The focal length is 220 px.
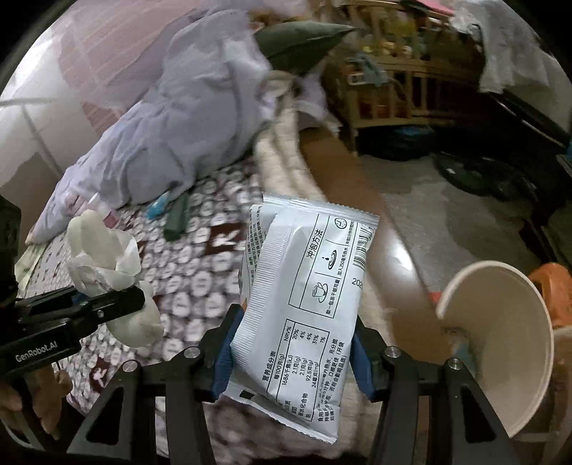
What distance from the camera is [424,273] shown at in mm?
620

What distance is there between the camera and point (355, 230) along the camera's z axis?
0.109 m

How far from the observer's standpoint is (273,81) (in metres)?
0.305

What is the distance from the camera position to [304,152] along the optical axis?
1.088ft

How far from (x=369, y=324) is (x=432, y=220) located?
78.9cm

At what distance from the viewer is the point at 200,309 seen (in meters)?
0.217

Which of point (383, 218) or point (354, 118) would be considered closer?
point (383, 218)

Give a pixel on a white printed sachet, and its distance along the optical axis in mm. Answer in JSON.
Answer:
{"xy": [304, 286], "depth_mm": 94}

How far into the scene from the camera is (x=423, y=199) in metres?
0.782

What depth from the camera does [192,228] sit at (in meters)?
0.311

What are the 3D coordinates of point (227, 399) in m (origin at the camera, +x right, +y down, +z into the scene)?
(-0.044, 0.107, 0.132)

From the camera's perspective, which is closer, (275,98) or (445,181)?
(275,98)

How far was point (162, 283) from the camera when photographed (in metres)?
0.260

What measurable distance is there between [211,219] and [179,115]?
0.586ft

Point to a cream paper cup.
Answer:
[500, 339]

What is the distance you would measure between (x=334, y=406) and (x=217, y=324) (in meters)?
0.148

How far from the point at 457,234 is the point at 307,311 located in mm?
859

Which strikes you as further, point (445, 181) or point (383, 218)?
point (445, 181)

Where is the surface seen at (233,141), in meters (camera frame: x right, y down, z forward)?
(-0.083, -0.172, 0.302)
